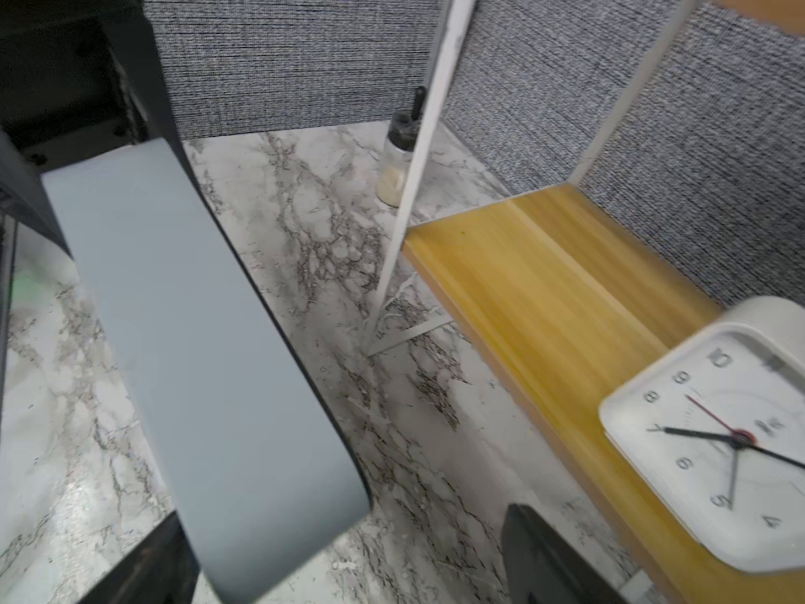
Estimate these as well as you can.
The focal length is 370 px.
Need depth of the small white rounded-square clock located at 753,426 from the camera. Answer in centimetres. About 15.9 centimetres.
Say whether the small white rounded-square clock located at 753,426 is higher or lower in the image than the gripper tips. Higher.
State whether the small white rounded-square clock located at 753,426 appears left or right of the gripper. Right.
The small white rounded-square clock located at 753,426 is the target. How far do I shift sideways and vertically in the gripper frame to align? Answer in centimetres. 17.2 centimetres to the right; 2.1 centimetres down.
